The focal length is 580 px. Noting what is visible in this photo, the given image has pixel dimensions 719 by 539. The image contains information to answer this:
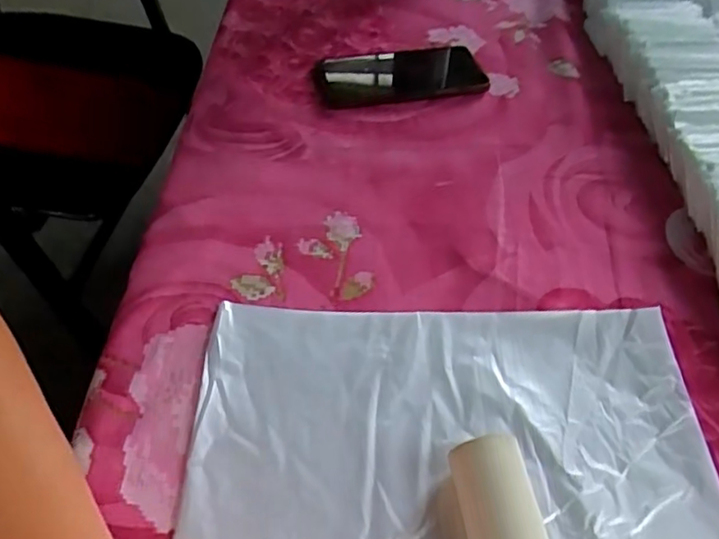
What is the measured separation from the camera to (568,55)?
23.26 inches

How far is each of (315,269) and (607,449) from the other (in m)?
0.226

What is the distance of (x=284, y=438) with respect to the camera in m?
0.349

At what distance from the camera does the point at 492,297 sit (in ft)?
1.364

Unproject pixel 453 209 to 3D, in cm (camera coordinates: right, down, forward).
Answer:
(7.6, -4.9, 47.0)

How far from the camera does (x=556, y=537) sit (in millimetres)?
316

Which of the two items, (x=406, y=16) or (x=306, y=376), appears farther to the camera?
(x=406, y=16)

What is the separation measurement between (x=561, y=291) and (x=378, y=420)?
16.7 centimetres

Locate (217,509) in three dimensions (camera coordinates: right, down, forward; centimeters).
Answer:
(-7.8, 13.1, 31.9)

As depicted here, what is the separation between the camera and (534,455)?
0.344 metres

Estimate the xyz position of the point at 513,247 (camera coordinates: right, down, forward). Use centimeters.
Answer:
(11.7, -1.7, 44.3)

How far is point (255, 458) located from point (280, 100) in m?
0.340

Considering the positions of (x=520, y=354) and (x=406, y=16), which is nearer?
(x=520, y=354)

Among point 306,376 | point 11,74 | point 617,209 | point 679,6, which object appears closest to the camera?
point 306,376

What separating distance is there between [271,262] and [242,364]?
8.8 centimetres

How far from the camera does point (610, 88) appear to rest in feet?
1.864

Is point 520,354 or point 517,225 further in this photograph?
point 517,225

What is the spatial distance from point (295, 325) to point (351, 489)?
11.5cm

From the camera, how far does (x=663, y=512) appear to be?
0.322 meters

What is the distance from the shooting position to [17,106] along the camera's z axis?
2.829ft

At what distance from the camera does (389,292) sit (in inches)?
16.48

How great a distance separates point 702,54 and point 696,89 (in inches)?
1.98

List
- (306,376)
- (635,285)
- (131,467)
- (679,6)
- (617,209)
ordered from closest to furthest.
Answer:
(131,467) < (306,376) < (635,285) < (617,209) < (679,6)
